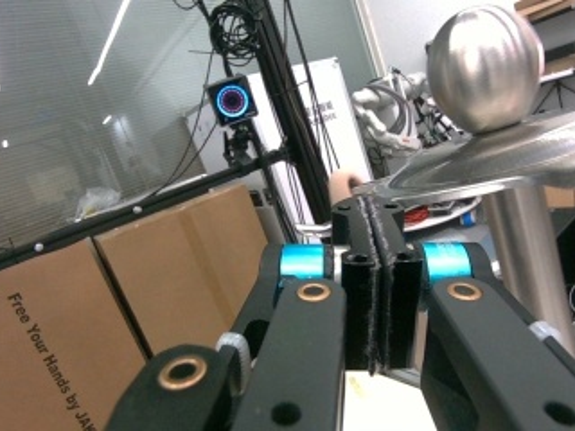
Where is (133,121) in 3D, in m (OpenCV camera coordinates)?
(-1.001, -0.621, 2.653)

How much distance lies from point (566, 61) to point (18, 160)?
338.6 centimetres

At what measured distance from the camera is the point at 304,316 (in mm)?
64

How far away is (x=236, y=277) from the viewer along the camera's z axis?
2043mm

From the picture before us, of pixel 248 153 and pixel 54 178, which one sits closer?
pixel 248 153

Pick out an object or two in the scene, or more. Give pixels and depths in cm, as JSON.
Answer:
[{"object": "ball knob", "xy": [484, 67], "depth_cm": 10.2}]

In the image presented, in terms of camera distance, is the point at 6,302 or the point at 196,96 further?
the point at 196,96

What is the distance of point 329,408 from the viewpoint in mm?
47

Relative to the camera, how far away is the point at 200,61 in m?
2.878

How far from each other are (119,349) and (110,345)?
0.042 meters

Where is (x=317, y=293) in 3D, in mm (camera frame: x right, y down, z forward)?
(6, 14, 71)

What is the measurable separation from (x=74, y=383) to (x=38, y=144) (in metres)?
1.436

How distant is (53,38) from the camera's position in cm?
244.0

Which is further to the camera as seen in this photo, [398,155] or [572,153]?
[398,155]

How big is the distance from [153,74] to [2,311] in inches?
69.22

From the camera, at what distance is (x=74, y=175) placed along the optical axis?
248.0 cm

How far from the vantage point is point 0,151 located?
90.98 inches

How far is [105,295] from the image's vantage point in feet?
5.704
